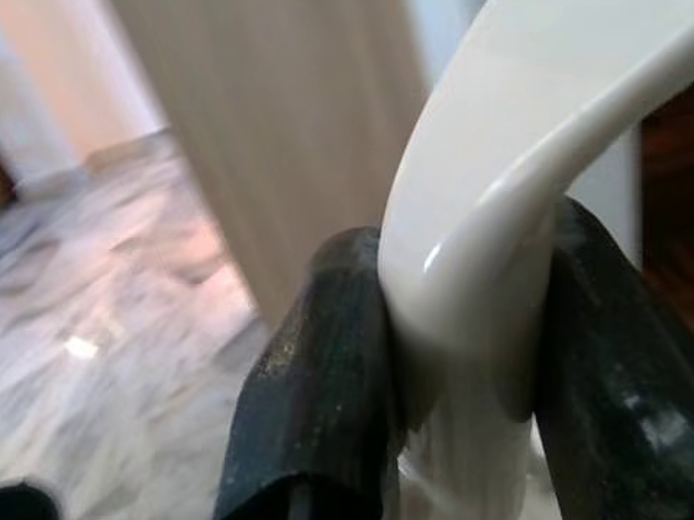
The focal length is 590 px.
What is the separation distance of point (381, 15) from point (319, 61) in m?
0.12

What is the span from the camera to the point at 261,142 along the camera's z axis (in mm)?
1020

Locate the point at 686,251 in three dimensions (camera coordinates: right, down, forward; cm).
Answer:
(55.2, -1.4, 91.7)

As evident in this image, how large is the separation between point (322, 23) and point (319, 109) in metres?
0.14

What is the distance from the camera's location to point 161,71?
0.95 metres

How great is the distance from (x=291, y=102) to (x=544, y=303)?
962mm

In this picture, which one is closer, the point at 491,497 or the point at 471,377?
the point at 471,377

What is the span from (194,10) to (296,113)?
21.7 centimetres

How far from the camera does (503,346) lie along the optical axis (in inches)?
2.58

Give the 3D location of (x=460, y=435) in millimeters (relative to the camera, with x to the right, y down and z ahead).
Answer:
(15, 24, 79)

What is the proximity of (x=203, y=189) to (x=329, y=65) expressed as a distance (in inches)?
12.45

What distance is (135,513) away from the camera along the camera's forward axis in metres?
1.11

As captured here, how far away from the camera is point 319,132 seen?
39.94 inches

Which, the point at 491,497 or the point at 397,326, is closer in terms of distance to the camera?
the point at 397,326

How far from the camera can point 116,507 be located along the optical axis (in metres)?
1.14

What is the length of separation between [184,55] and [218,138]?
141mm

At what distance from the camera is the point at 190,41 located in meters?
0.93

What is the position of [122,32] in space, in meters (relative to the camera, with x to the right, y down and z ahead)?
(-0.346, -0.353, 0.927)

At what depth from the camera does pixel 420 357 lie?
6.8 cm

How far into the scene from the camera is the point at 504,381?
7.0cm
